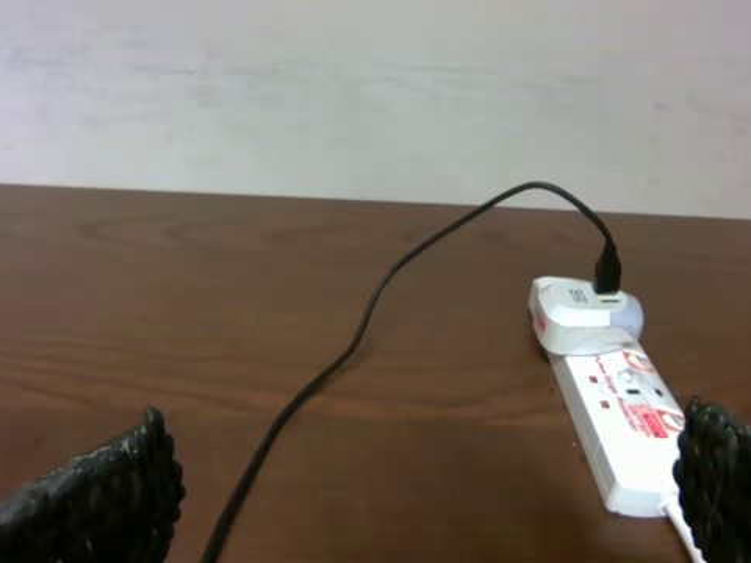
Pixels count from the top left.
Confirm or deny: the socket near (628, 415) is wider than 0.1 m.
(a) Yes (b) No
(b) No

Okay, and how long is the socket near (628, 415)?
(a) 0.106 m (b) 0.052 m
(a) 0.106 m

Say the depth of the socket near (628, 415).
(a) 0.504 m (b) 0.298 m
(b) 0.298 m

